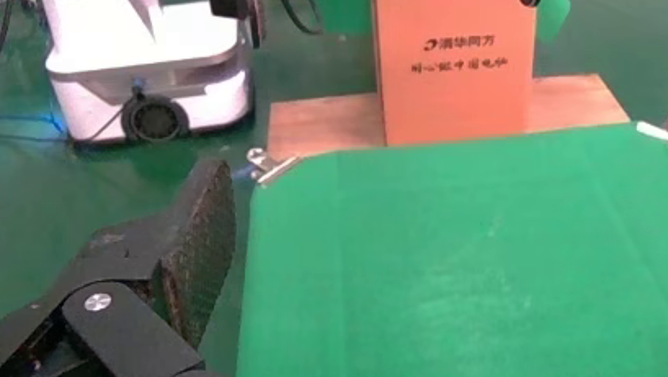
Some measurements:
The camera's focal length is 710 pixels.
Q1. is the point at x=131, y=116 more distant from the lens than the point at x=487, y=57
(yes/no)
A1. yes

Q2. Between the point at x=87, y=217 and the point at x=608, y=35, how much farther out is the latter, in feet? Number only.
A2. 1.0

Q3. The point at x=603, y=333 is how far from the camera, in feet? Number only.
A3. 2.2

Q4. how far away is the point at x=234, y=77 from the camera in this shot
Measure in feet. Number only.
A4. 7.1

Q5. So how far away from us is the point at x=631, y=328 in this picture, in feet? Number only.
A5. 2.2

